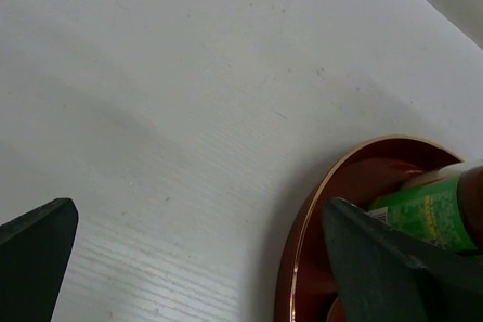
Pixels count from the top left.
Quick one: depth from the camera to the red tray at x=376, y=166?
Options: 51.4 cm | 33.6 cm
33.6 cm
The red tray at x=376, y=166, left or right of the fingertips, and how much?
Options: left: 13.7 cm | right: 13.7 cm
right: 13.7 cm
